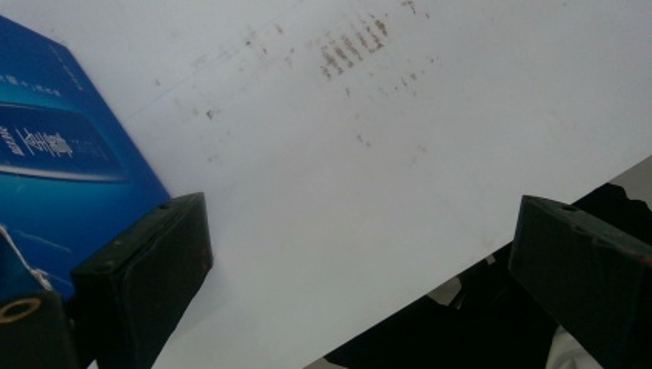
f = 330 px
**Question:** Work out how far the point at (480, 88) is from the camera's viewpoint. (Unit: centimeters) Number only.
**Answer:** 31.3

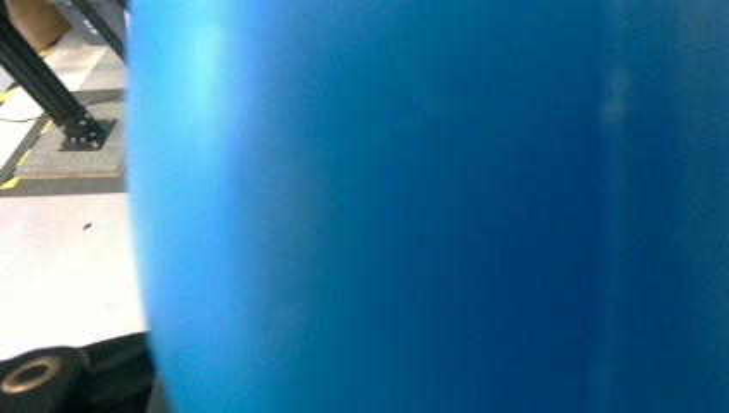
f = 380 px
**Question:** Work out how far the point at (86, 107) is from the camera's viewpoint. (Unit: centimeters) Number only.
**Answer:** 167.6

